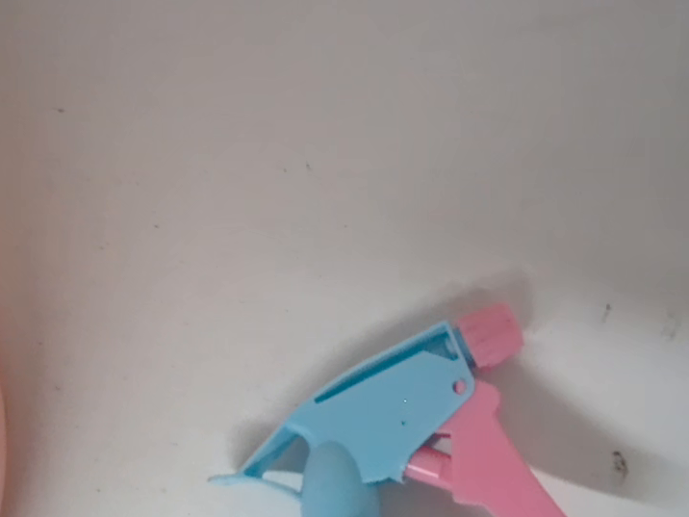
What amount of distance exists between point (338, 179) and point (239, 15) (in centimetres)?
5.8

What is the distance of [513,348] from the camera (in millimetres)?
168

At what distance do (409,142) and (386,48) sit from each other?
0.090 ft

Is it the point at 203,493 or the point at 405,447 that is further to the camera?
the point at 203,493

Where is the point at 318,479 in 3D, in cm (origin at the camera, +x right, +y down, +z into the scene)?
(-0.6, 5.3, 15.9)

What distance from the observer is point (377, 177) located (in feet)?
0.632

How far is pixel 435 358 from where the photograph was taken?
6.41 inches

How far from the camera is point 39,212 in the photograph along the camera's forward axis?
21.2 centimetres

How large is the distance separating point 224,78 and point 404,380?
0.105 m

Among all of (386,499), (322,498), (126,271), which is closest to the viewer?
(322,498)

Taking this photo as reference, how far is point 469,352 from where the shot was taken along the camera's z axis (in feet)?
0.540

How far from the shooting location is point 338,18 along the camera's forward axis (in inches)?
7.99

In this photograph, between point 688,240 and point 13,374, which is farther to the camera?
point 13,374

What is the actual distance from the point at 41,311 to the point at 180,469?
0.212 ft

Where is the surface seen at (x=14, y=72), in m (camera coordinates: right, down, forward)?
(-0.106, -0.054, 0.222)

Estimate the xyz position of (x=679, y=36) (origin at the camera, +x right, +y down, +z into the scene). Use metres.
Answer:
(0.093, -0.056, 0.183)

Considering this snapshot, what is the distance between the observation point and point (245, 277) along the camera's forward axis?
19.5 centimetres

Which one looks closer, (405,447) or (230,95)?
(405,447)

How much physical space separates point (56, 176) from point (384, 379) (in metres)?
0.124

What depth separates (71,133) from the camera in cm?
21.5

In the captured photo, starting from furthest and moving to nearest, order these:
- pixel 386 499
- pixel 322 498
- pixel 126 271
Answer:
pixel 126 271 → pixel 386 499 → pixel 322 498

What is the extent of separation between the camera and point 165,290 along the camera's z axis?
0.655 ft

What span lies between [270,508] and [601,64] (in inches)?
5.95
